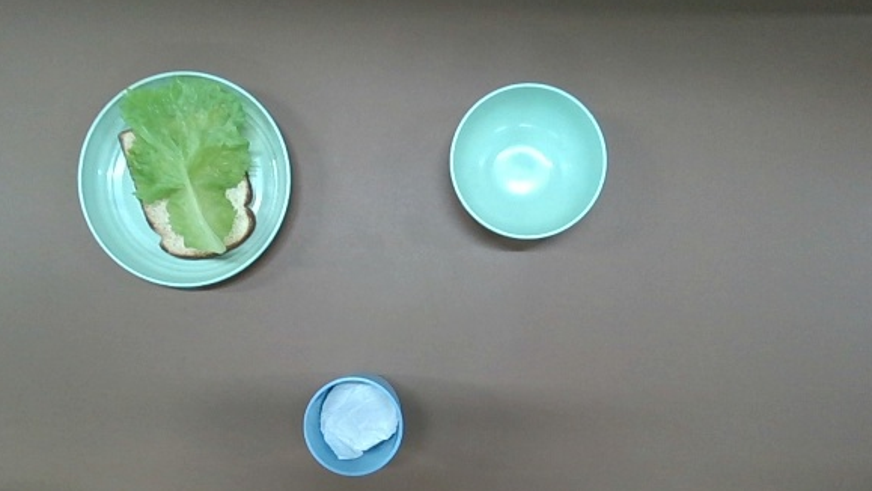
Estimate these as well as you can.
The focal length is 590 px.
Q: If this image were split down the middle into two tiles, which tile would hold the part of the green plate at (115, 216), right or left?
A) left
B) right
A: A
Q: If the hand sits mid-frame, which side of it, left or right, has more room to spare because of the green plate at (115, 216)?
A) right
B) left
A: A
